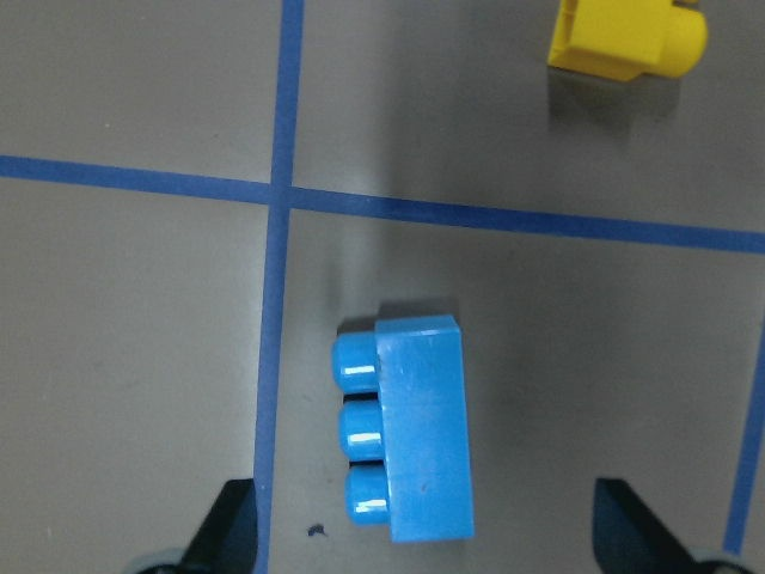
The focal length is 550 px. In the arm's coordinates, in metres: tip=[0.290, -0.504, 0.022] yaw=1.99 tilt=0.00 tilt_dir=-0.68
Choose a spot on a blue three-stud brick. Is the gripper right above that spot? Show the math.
Blue three-stud brick: pixel (412, 487)
Spot straight below the gripper: (417, 416)
Offset right in the image ≈ -0.001 m
Offset up in the image ≈ -0.029 m
Image right, in the arm's axes = (cos(yaw), sin(yaw)) = (cos(1.99), sin(1.99)) = (-0.407, 0.913)
Image up, in the arm's axes = (-sin(yaw), cos(yaw)) = (-0.913, -0.407)
Move = offset right · image right + offset up · image up = -0.001 · (-0.407, 0.913) + (-0.029) · (-0.913, -0.407) = (0.027, 0.011) m
Goal = tip + move = (0.290, -0.504) + (0.027, 0.011) = (0.317, -0.493) m
Length of the move = √(0.027² + 0.011²) = 0.029 m
Lined up (within 0.02 m)? 0.029 ≥ 0.02, so no
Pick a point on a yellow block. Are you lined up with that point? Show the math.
Yellow block: pixel (619, 41)
Spot straight below the gripper: (417, 416)
Offset right in the image ≈ 0.074 m
Offset up in the image ≈ 0.142 m
Image right, in the arm's axes = (cos(yaw), sin(yaw)) = (cos(1.99), sin(1.99)) = (-0.407, 0.913)
Image up, in the arm's axes = (-sin(yaw), cos(yaw)) = (-0.913, -0.407)
Move = offset right · image right + offset up · image up = 0.074 · (-0.407, 0.913) + 0.142 · (-0.913, -0.407) = (-0.160, 0.010) m
Goal = tip + move = (0.290, -0.504) + (-0.160, 0.010) = (0.130, -0.494) m
Length of the move = √((-0.160)² + 0.010²) = 0.160 m
Lined up (within 0.02 m)? 0.160 ≥ 0.02, so no
